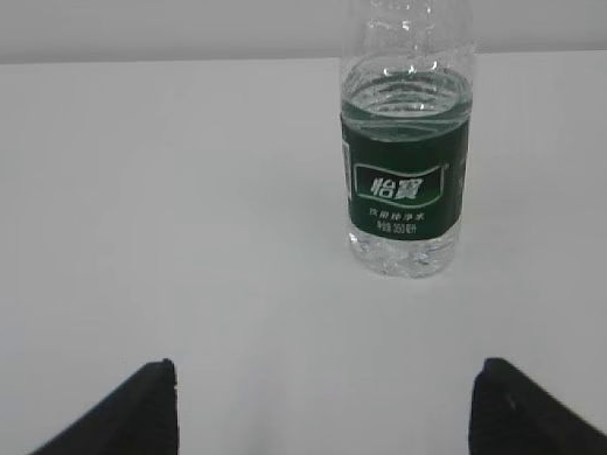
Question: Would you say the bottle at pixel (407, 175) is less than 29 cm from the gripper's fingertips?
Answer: Yes

